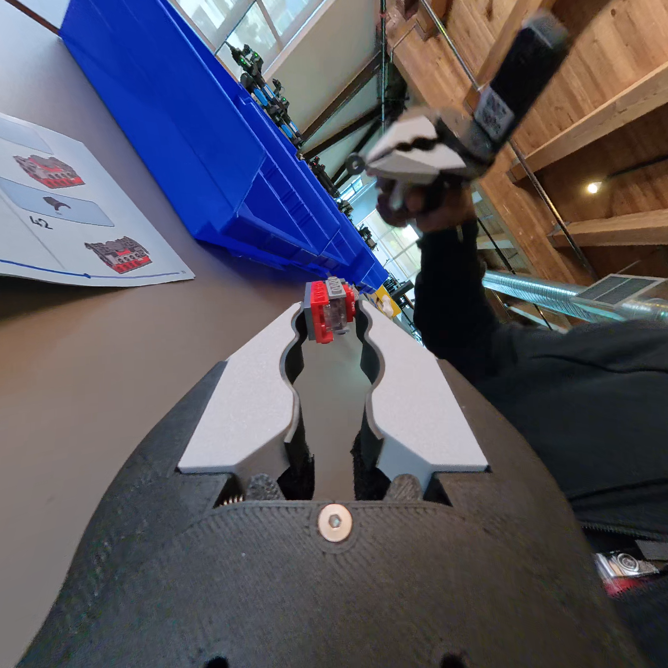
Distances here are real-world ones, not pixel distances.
direct distance the point at (618, 549)–the point at (665, 663) ... 6 cm
line length the point at (425, 364) to the point at (573, 204) ... 532 cm
which nearer the point at (277, 15) or the point at (425, 364) ... the point at (425, 364)
estimated 3D distance, the point at (377, 427) to the point at (277, 15) ... 470 cm
